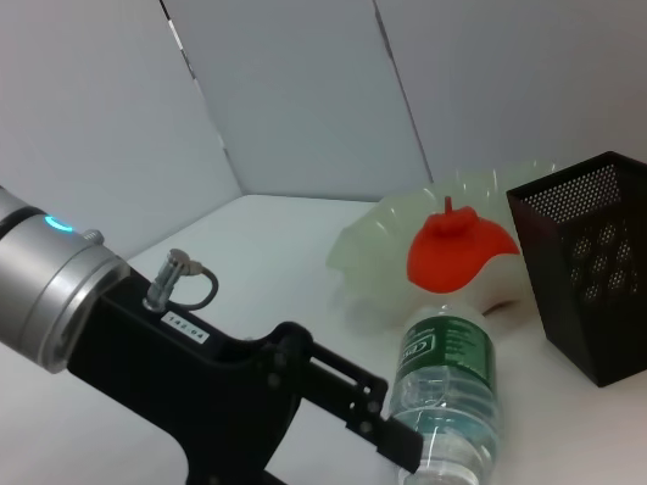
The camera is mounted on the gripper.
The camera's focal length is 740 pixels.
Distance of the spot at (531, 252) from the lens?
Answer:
I'd estimate 46.0 centimetres.
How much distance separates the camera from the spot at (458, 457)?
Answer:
I'd estimate 35.6 centimetres.
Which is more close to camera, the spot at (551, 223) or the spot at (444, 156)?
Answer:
The spot at (551, 223) is closer to the camera.
